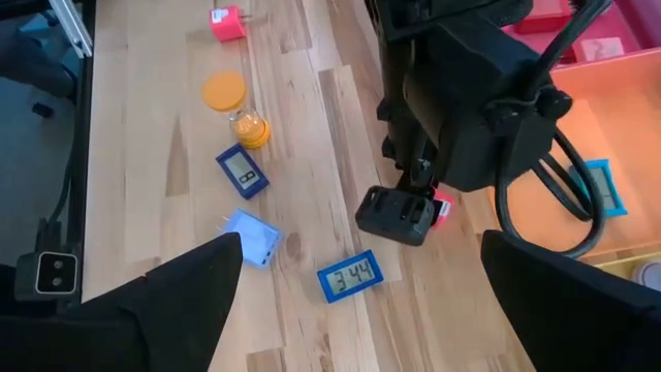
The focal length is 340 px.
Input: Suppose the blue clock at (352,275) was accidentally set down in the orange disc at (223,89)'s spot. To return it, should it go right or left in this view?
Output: Right.
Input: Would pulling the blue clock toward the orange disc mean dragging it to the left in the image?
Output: Yes.
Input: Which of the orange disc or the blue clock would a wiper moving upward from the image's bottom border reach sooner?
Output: The blue clock.
